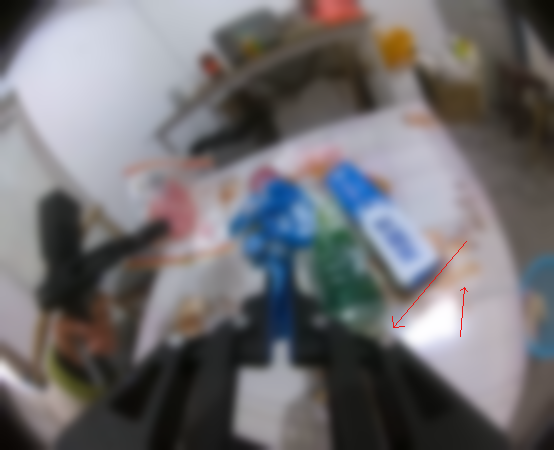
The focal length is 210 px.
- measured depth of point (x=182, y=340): 6.3 cm
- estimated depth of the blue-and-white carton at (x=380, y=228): 21.2 cm
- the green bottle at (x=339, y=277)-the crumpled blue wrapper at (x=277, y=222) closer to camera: the crumpled blue wrapper
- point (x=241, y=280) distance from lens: 31.6 cm
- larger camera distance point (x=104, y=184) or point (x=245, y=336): point (x=104, y=184)
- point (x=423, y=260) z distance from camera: 16.7 cm
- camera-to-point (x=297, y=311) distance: 8.7 cm
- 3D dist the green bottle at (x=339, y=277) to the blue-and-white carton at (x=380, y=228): 8.2 cm
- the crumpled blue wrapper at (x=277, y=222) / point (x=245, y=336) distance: 6.1 cm
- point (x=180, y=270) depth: 41.3 cm
